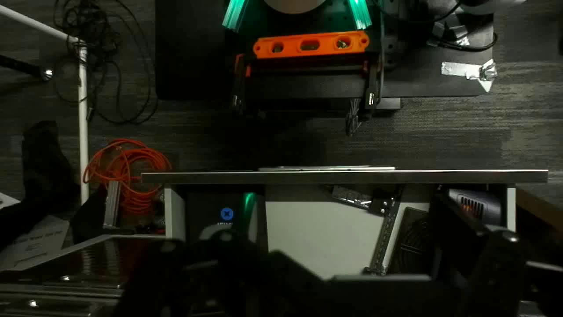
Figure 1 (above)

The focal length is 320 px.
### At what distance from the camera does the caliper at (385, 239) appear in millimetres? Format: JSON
{"estimate_mm": 519}

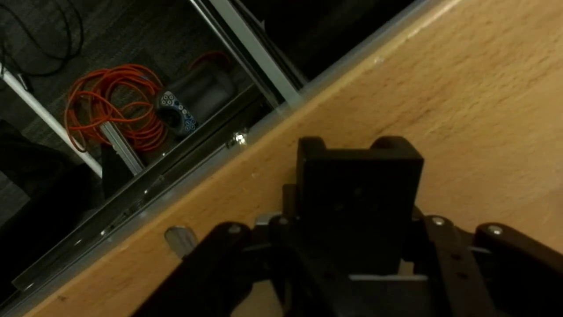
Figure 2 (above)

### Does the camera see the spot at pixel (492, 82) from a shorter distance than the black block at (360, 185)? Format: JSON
{"estimate": false}

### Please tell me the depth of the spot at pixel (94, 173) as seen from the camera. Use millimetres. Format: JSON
{"estimate_mm": 1245}

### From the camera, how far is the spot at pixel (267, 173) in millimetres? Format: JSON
{"estimate_mm": 179}

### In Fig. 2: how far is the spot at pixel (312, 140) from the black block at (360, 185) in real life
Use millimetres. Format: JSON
{"estimate_mm": 30}

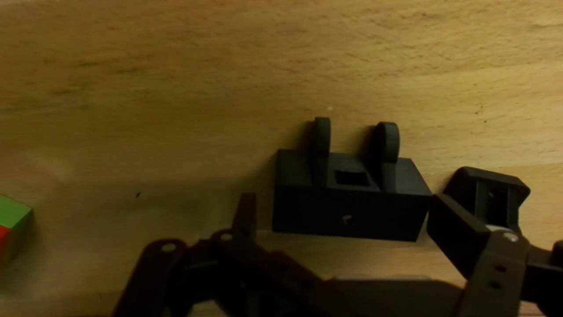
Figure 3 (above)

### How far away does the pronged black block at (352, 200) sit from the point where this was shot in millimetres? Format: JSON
{"estimate_mm": 156}

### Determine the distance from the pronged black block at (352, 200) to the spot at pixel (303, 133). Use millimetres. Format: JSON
{"estimate_mm": 46}

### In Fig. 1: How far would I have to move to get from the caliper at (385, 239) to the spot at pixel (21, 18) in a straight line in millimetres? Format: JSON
{"estimate_mm": 1432}

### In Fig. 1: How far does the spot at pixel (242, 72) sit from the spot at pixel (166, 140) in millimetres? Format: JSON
{"estimate_mm": 979}

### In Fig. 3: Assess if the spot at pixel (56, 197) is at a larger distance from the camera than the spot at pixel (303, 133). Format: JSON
{"estimate": true}

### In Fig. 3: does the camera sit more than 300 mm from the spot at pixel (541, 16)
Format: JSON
{"estimate": false}

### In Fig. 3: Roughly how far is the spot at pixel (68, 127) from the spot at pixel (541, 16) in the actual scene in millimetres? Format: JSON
{"estimate_mm": 241}

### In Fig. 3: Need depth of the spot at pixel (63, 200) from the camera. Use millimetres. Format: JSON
{"estimate_mm": 206}

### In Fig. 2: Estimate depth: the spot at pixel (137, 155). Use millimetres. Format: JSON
{"estimate_mm": 1154}

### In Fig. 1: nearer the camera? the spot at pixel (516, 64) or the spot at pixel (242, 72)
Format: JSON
{"estimate": "spot at pixel (242, 72)"}

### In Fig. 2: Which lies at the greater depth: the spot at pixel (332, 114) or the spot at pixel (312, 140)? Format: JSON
{"estimate": "spot at pixel (332, 114)"}

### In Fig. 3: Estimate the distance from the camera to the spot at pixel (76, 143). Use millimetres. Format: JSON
{"estimate_mm": 184}

